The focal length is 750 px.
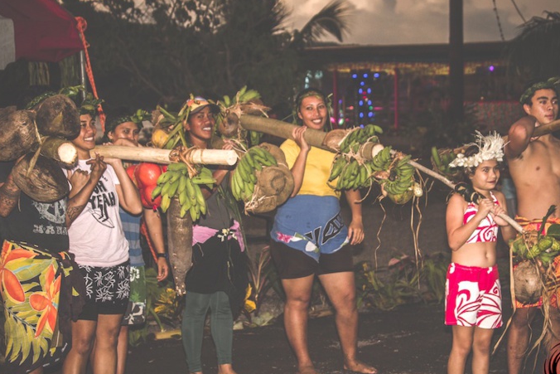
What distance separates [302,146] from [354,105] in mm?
18545

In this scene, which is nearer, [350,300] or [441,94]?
[350,300]

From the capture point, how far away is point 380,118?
1327 inches

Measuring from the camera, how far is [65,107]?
412 cm

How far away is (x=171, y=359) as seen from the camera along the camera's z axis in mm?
6284

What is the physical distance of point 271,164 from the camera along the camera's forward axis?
4.83 meters

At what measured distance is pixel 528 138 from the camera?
5.08m

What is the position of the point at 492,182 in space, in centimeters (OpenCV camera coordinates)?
(135, -3, 474)

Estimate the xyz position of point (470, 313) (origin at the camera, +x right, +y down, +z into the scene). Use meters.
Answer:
(1.17, 0.78, 4.57)

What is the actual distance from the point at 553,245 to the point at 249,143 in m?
2.30

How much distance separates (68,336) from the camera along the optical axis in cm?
437

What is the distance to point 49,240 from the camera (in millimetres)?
4313

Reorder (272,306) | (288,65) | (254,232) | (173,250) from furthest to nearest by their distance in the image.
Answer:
(288,65)
(254,232)
(272,306)
(173,250)

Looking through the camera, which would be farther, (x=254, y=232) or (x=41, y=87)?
(x=254, y=232)

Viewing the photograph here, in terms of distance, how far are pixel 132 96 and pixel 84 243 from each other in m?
16.9

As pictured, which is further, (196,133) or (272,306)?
(272,306)

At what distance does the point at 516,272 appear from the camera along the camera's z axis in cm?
474

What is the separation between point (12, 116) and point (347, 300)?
2796 millimetres

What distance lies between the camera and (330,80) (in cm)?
3390

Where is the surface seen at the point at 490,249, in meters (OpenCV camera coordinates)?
(1.33, 0.39, 4.70)

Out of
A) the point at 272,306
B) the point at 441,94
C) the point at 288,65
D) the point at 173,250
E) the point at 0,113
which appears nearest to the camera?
the point at 0,113

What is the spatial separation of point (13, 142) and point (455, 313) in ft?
9.11

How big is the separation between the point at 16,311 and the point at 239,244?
184 centimetres
